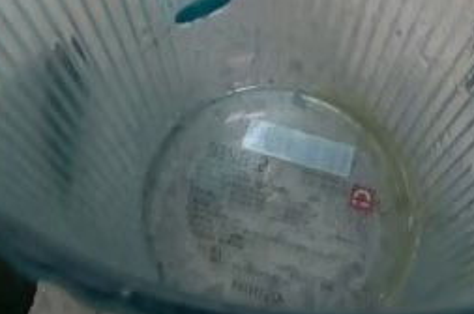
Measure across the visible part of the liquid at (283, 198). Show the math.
Real size: about 6.2 cm
Edge pixels: (147, 188), (412, 208)
Apparent size = sqrt((412 - 147)^2 + (208 - 188)^2) = 266 px
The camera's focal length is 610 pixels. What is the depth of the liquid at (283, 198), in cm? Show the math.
Depth = focal length * real size / apparent size = 610 * 6.2 / 266 = 14.2 cm
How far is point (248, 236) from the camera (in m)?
0.139
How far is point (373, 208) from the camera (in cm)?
14.0
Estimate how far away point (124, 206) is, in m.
0.130
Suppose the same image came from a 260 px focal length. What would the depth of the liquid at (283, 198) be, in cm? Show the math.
Depth = focal length * real size / apparent size = 260 * 6.2 / 266 = 6.1 cm
